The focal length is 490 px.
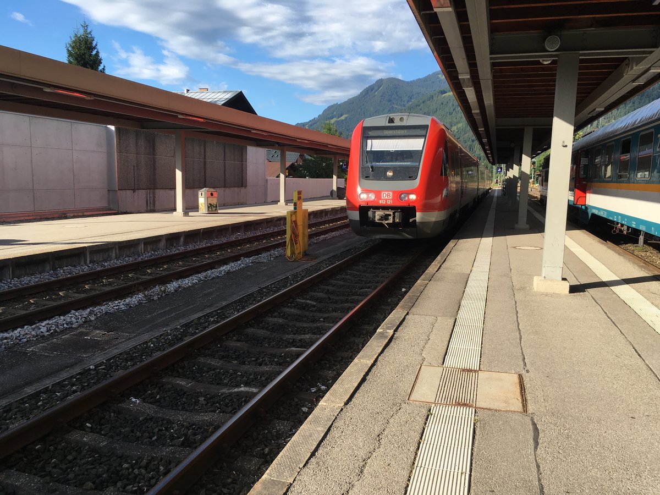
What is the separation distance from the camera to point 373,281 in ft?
28.6

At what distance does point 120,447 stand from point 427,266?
8.16m

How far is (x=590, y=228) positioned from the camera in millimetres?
17641

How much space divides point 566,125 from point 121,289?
707 cm

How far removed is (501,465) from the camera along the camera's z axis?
108 inches

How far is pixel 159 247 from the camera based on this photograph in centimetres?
1264

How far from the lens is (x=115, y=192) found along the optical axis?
20484 millimetres

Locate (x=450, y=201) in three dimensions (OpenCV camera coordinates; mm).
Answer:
(2960, -1131, 12023)

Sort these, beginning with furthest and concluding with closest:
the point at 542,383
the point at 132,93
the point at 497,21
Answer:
1. the point at 132,93
2. the point at 497,21
3. the point at 542,383

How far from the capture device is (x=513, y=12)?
21.2 ft

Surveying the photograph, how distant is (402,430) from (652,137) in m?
9.45

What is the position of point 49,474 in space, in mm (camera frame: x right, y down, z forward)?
(-1765, 1432, 3074)

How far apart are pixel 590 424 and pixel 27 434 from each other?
379cm

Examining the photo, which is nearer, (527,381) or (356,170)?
(527,381)

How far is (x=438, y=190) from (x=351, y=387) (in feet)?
25.4

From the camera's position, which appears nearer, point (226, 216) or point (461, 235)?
point (461, 235)

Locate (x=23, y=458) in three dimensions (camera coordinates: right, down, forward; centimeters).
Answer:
(-202, 139, 321)

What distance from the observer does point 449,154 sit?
11.9 metres

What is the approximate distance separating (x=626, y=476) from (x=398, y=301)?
477 centimetres

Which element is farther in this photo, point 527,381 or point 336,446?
point 527,381

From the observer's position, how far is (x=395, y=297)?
7.64 m

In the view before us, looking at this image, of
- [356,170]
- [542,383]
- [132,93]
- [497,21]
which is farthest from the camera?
[132,93]

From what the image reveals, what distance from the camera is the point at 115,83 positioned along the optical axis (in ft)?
40.9
